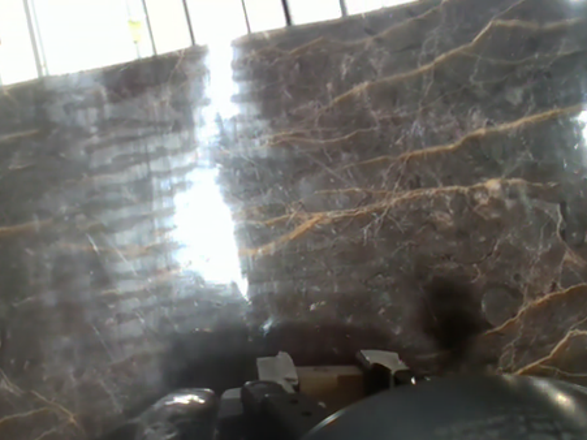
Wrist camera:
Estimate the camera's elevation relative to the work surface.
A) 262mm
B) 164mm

A)

